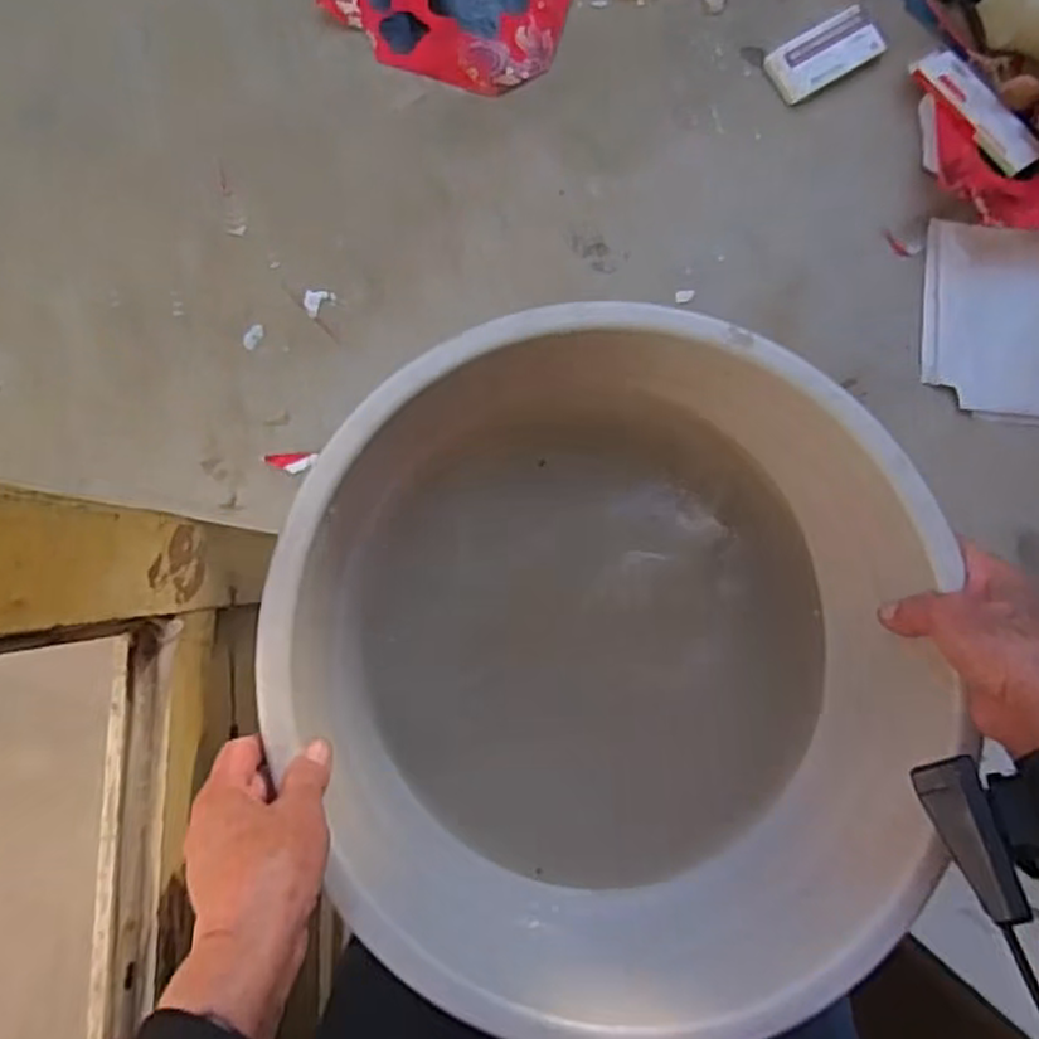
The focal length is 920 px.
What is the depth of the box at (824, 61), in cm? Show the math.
Edge pixels: (773, 86), (876, 26)
Real size ≈ 16.4 cm
Size in pixels = sqrt((876 - 773)^2 + (86 - 26)^2) = 119 px
Distance = focal length * real size / size in pixels = 920 * 16.4 / 119 = 126.8 cm
